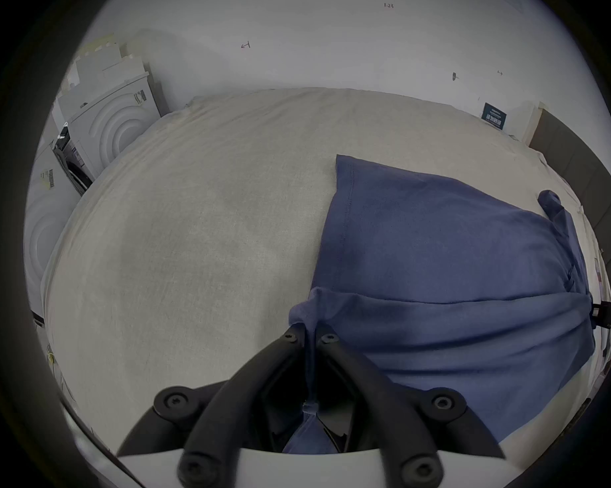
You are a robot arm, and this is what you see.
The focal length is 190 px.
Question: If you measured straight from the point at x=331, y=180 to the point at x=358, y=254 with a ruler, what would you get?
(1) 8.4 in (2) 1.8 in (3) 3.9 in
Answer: (3) 3.9 in

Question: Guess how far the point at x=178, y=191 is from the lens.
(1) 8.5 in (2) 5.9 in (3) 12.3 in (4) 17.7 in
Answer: (1) 8.5 in

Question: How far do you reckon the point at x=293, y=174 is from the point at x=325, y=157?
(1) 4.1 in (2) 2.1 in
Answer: (2) 2.1 in

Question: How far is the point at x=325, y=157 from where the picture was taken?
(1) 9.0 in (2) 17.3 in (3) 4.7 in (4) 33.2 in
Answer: (1) 9.0 in

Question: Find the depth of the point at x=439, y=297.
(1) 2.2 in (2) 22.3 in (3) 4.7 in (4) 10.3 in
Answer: (3) 4.7 in

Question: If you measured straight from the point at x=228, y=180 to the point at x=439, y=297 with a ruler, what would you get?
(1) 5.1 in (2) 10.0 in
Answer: (2) 10.0 in

